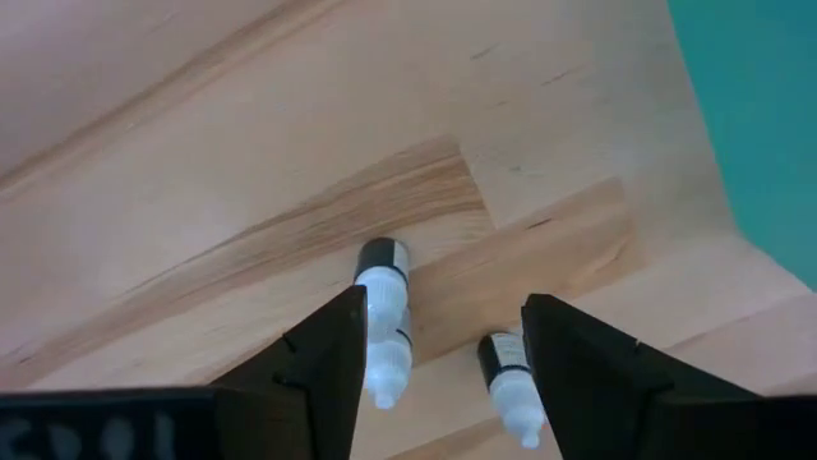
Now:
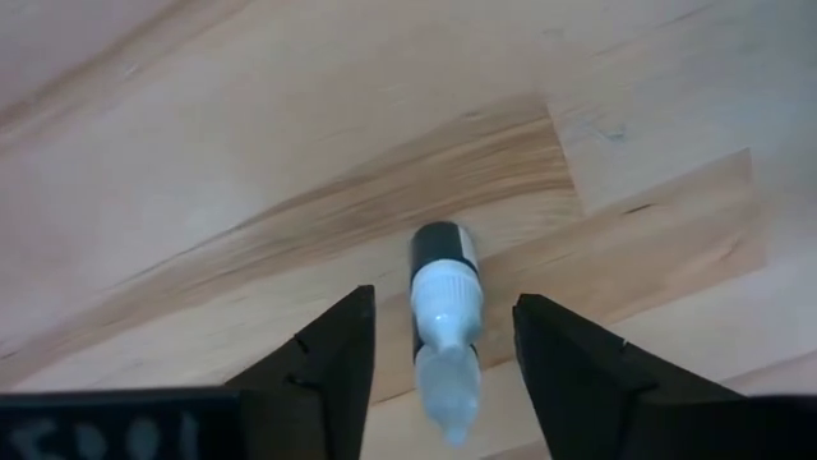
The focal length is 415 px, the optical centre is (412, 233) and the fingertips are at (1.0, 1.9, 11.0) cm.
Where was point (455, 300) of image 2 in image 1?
[382, 296]
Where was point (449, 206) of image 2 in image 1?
[390, 224]
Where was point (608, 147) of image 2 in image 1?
[509, 177]
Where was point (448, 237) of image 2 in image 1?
[386, 249]
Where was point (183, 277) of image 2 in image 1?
[174, 288]
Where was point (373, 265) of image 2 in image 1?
[329, 274]
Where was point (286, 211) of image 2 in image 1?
[259, 231]
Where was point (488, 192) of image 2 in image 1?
[419, 213]
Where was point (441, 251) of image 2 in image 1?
[377, 261]
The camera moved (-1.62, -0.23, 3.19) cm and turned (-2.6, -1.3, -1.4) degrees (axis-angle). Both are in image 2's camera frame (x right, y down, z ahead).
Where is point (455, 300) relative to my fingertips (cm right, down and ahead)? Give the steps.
In image 1: (382, 296)
Lens distortion: small
Without the rotation = (382, 296) rotated by (2.6, 1.3, 1.4) degrees = (390, 276)
Shift in x = 390 - 455 = -65 px
Pixels from centre = 390 - 412 = -22 px
Depth = (focal length * move right - pixels from centre * move ahead) / shift = (415 * (-1.62) - (-22) * 3.19) / (-65) = (-672.3 - (-70.18)) / (-65) = -602.12 / (-65) = 9.3 cm
Right of the camera = (x - centre x) * depth / focal length = (455 - 412) * 9.3 / 415 = 1.0 cm
Down from the camera = (y - centre y) * depth / focal length = (300 - 233) * 9.3 / 415 = 1.5 cm
From the fingertips = (right, down, depth) - fingertips = (1.0, 1.5, 9.3) - (1.0, 1.9, 11.0) = (0.0, -0.4, -1.7) cm
Between the fingers? yes
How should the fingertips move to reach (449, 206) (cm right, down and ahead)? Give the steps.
In image 1: (390, 224)
Lens distortion: small
Without the rotation = (390, 224) rotated by (2.6, 1.3, 1.4) degrees = (400, 205)
Shift in x = 400 - 449 = -49 px
Pixels from centre = 400 - 412 = -12 px
Depth = (focal length * move right - pixels from centre * move ahead) / shift = (415 * (-1.62) - (-12) * 3.19) / (-49) = (-672.3 - (-38.28)) / (-49) = -634.02 / (-49) = 12.9 cm
Right of the camera = (x - centre x) * depth / focal length = (449 - 412) * 12.9 / 415 = 1.2 cm
Down from the camera = (y - centre y) * depth / focal length = (206 - 233) * 12.9 / 415 = -0.8 cm
From the fingertips = (right, down, depth) - fingertips = (1.2, -0.8, 12.9) - (1.0, 1.9, 11.0) = (0.2, -2.7, 1.9) cm
Between the fingers? no
